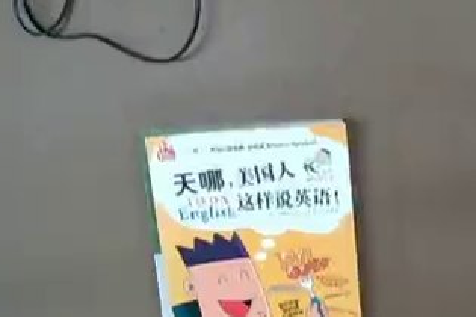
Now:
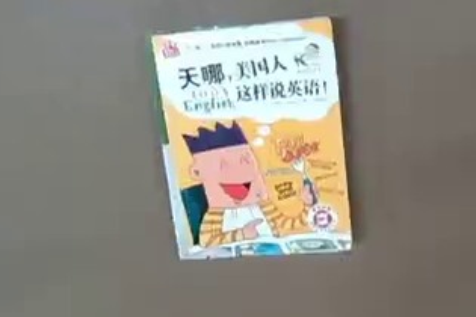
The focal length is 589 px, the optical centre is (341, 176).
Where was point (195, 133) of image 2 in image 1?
[191, 244]
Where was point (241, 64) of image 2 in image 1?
[243, 170]
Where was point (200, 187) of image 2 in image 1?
[194, 304]
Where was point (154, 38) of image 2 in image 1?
[148, 140]
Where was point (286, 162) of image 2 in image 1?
[292, 278]
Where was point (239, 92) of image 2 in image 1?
[240, 201]
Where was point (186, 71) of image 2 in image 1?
[182, 177]
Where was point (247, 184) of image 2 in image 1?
[247, 302]
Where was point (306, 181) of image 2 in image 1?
[314, 300]
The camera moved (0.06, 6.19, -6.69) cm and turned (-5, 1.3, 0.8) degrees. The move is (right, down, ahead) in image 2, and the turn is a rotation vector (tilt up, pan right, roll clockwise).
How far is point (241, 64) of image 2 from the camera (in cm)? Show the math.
In image 1: (243, 170)
Lens distortion: small
With the camera's turn undone = (243, 170) rotated by (5, -1.3, -0.8) degrees = (228, 120)
Disparity in y = 120 - 64 = 56 px
Pixels from centre = 120 - 176 = -56 px
Depth = (focal length · move down - pixels from centre · move ahead) / disparity = (589 · 6.19 - (-56) · (-6.69)) / 56 = (3645.91 - 374.64) / 56 = 3271.27 / 56 = 58.4 cm
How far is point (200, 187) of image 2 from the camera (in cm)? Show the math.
In image 1: (194, 304)
Lens distortion: small
With the camera's turn undone = (194, 304) rotated by (5, -1.3, -0.8) degrees = (183, 254)
Disparity in y = 254 - 187 = 67 px
Pixels from centre = 254 - 176 = 78 px
Depth = (focal length · move down - pixels from centre · move ahead) / disparity = (589 · 6.19 - 78 · (-6.69)) / 67 = (3645.91 - (-521.82)) / 67 = 4167.73 / 67 = 62.2 cm
